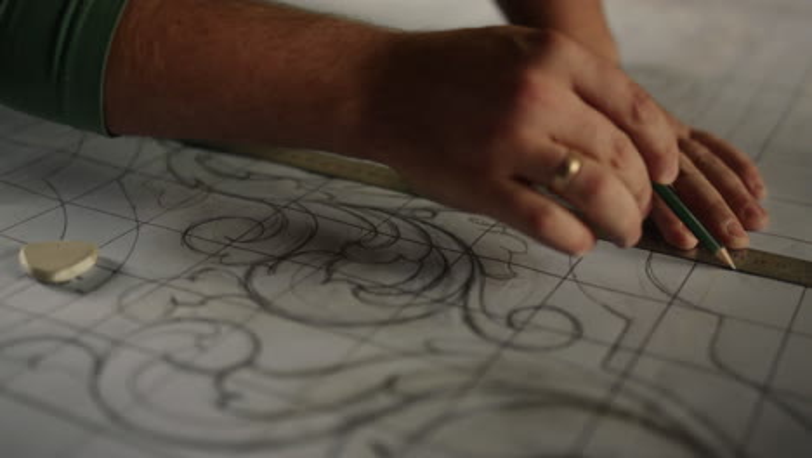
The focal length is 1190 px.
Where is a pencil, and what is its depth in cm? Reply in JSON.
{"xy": [693, 224], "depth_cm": 49.6}
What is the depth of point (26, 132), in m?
0.623
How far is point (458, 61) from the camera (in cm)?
46.1
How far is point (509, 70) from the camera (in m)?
0.455
